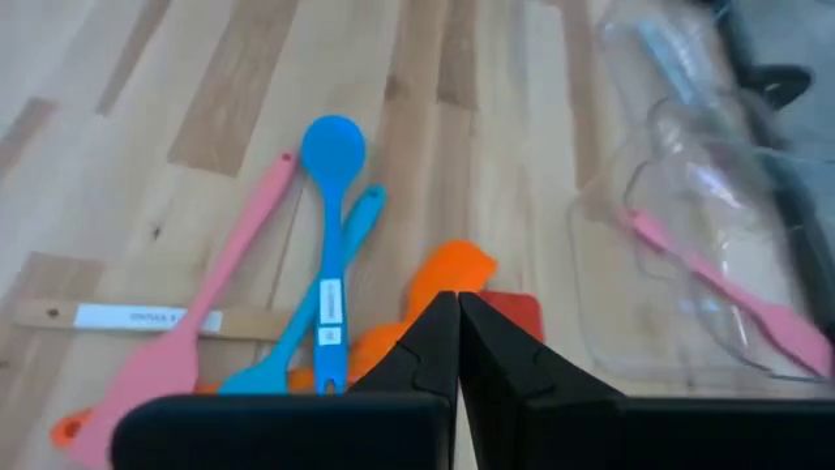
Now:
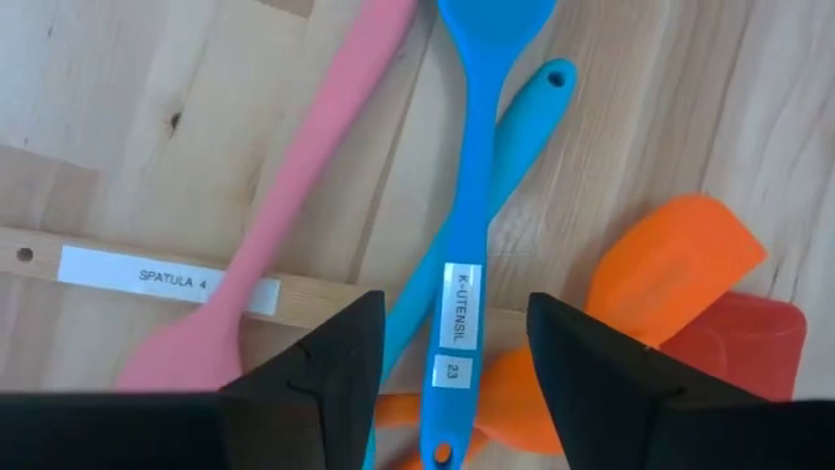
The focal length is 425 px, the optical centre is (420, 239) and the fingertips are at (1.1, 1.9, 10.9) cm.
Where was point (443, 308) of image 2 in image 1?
[321, 304]
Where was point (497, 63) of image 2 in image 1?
[339, 184]
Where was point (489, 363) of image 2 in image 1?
[354, 340]
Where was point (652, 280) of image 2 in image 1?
[441, 283]
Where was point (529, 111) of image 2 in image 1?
[360, 209]
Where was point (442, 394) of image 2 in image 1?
[326, 349]
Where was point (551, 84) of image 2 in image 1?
[371, 197]
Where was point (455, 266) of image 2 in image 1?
[326, 281]
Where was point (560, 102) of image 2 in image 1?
[378, 204]
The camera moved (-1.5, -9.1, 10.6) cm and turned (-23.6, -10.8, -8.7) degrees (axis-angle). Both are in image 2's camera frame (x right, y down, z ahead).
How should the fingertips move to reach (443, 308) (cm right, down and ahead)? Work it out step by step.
Same point in image 1: (321, 304)
Lens distortion: small
Without the rotation = (321, 304) rotated by (23.6, 10.8, 8.7) degrees = (407, 117)
Shift in y = 117 - 308 = -191 px
Pixels from centre = 117 - 239 = -122 px
Depth = (focal length × move down - pixels from centre × move ahead) / shift = (425 × (-9.1) - (-122) × 10.6) / (-191) = (-3867.5 - (-1293.2)) / (-191) = -2574.3 / (-191) = 13.5 cm
Right of the camera = (x - centre x) × depth / focal length = (443 - 420) × 13.5 / 425 = 0.7 cm
Down from the camera = (y - centre y) × depth / focal length = (308 - 239) × 13.5 / 425 = 2.2 cm
From the fingertips = (right, down, depth) - fingertips = (0.7, 2.2, 13.5) - (1.1, 1.9, 10.9) = (-0.4, 0.3, 2.6) cm
Between the fingers? no
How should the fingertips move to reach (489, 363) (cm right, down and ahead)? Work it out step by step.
Same point in image 1: (354, 340)
Lens distortion: small
Without the rotation = (354, 340) rotated by (23.6, 10.8, 8.7) degrees = (435, 157)
Shift in y = 157 - 363 = -206 px
Pixels from centre = 157 - 239 = -82 px
Depth = (focal length × move down - pixels from centre × move ahead) / shift = (425 × (-9.1) - (-82) × 10.6) / (-206) = (-3867.5 - (-869.2)) / (-206) = -2998.3 / (-206) = 14.6 cm
Right of the camera = (x - centre x) × depth / focal length = (489 - 420) × 14.6 / 425 = 2.4 cm
Down from the camera = (y - centre y) × depth / focal length = (363 - 239) × 14.6 / 425 = 4.3 cm
From the fingertips = (right, down, depth) - fingertips = (2.4, 4.3, 14.6) - (1.1, 1.9, 10.9) = (1.3, 2.4, 3.7) cm
Between the fingers? no
